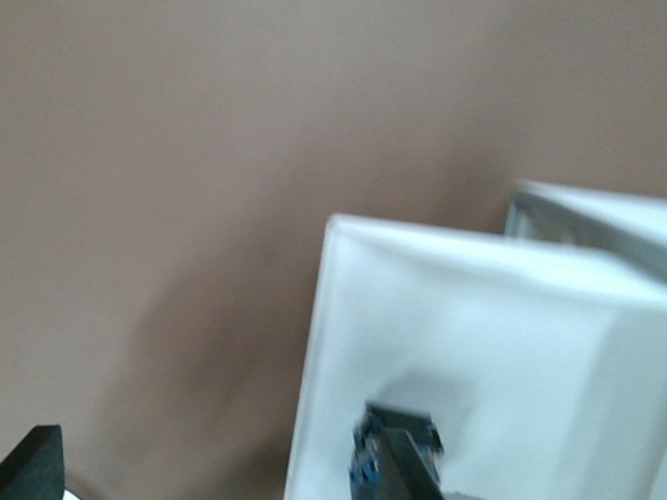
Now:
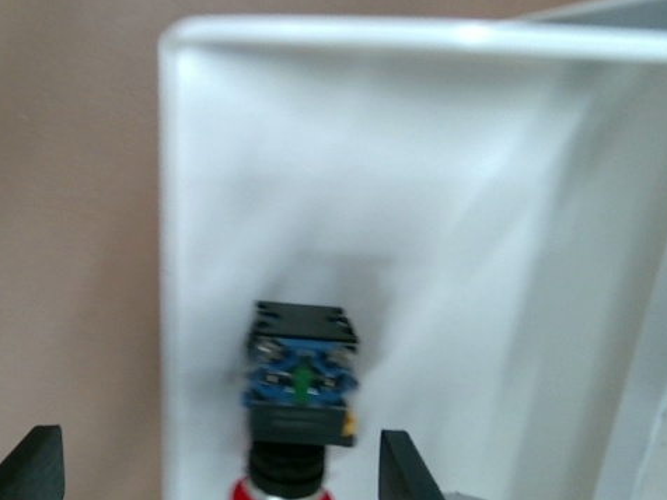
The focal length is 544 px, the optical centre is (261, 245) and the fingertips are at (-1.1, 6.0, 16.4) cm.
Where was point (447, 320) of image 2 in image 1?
[512, 434]
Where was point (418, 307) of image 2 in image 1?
[490, 424]
